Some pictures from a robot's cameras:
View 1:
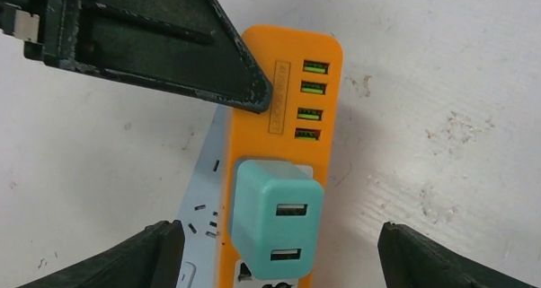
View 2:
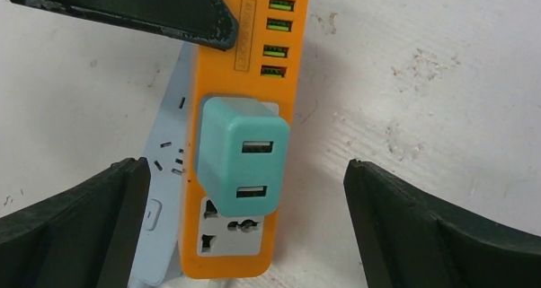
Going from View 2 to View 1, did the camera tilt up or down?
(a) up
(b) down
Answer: (a) up
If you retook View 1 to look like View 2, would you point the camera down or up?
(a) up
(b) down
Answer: (b) down
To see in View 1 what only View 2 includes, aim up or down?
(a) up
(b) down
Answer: (b) down
